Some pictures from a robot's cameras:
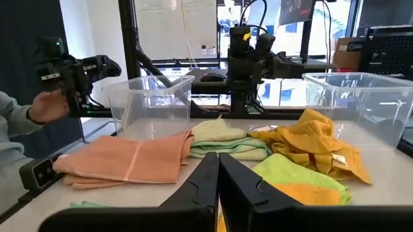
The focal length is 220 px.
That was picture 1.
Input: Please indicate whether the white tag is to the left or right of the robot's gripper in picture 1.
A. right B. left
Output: A
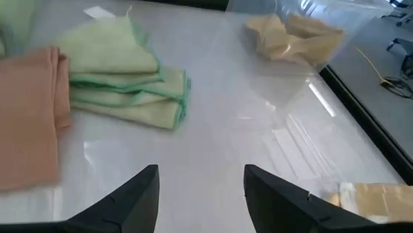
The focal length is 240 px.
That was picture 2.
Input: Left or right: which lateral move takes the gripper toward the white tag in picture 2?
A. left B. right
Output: A
